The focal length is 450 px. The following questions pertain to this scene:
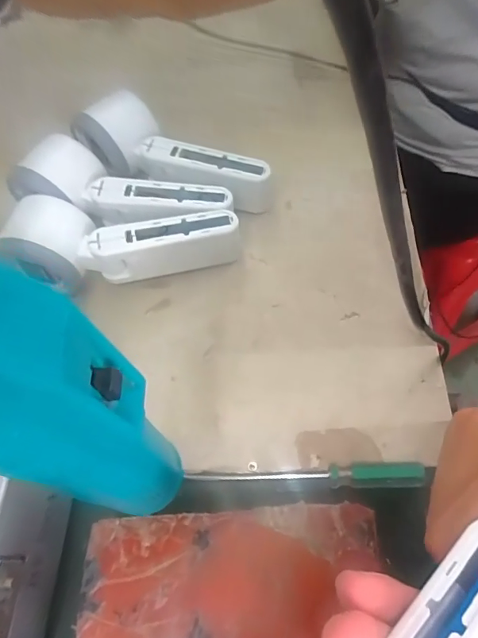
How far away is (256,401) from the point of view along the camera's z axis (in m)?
0.29

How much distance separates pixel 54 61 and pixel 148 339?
345 millimetres

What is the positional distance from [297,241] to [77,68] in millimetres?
307

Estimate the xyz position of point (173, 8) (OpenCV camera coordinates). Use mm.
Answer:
(-51, -247, 363)

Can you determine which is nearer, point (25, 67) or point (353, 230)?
point (353, 230)

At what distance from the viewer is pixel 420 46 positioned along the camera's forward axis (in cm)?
46.7

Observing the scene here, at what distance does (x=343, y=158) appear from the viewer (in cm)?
38.6

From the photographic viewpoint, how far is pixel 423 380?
29.0cm

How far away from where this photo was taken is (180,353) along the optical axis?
0.31 metres

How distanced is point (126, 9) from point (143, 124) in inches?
3.78

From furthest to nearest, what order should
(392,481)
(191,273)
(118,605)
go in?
1. (191,273)
2. (392,481)
3. (118,605)

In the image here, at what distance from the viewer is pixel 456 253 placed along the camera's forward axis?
687 mm

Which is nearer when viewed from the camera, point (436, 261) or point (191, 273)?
point (191, 273)

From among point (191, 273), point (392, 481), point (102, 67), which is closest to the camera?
point (392, 481)

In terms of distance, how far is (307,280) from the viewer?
1.097 feet

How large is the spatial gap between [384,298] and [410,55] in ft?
1.12

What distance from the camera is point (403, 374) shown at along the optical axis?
292 millimetres

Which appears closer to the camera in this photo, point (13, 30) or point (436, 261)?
point (13, 30)

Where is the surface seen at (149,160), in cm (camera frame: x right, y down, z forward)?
(-6.7, -12.2, 35.1)

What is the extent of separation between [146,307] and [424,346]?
0.660 ft

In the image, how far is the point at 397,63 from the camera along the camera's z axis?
51.6cm

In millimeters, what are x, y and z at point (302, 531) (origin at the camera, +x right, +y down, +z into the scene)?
(33, 107, 222)

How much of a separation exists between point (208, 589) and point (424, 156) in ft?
1.79
